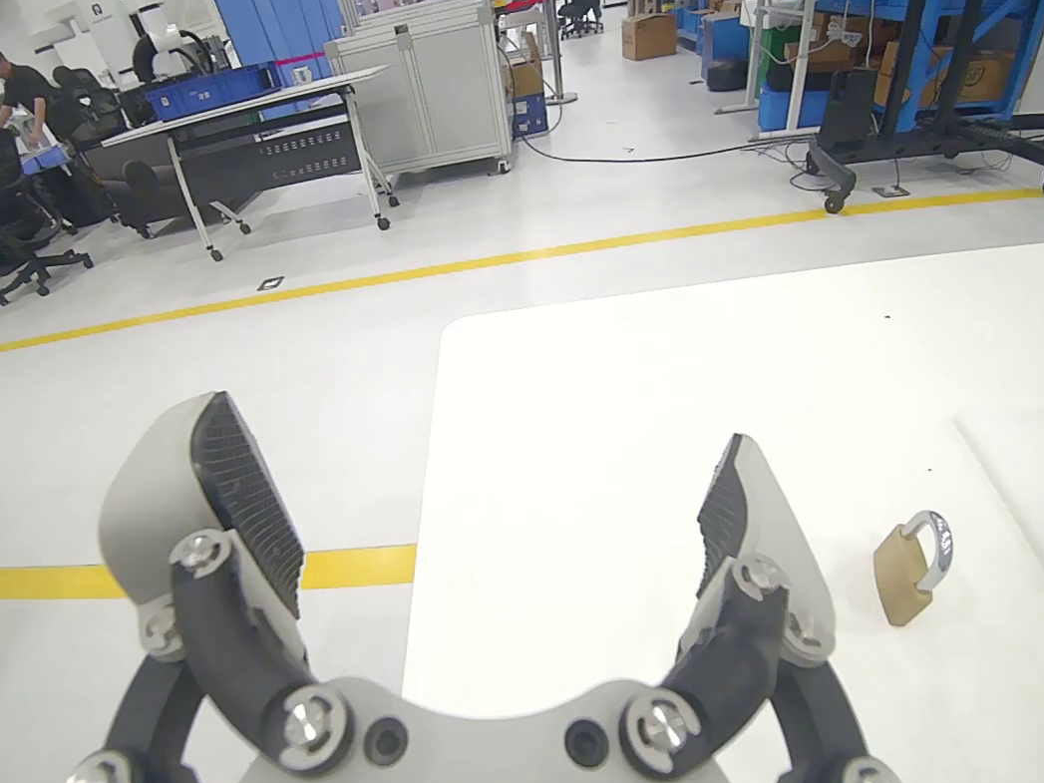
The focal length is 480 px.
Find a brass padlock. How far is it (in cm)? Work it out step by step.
Position in the image: (906, 579)
Endpoints: (883, 540), (935, 587)
Size in the image = √((935 − 883)² + (587 − 540)²) = 70 px
Physical size ≈ 3.6 cm
Depth = focal length × physical size / size in the image = 480 × 3.6 / 70 = 24.7 cm
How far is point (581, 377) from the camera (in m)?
0.422
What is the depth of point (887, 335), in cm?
39.7
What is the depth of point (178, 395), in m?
1.898
